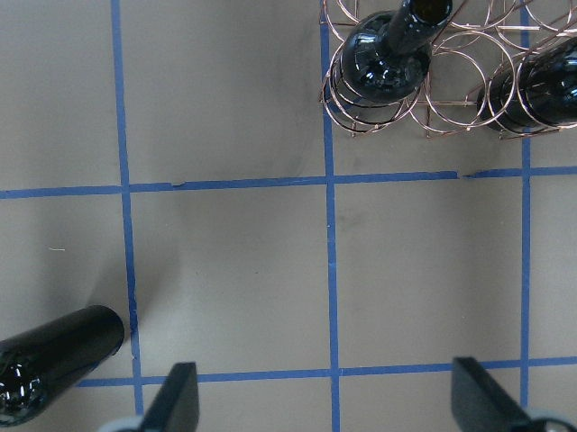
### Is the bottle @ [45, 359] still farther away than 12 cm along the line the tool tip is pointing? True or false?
True.

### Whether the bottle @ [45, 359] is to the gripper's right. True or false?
False.

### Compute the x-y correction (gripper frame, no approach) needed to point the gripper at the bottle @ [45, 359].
Left: 22.8 cm, down: 8.6 cm.

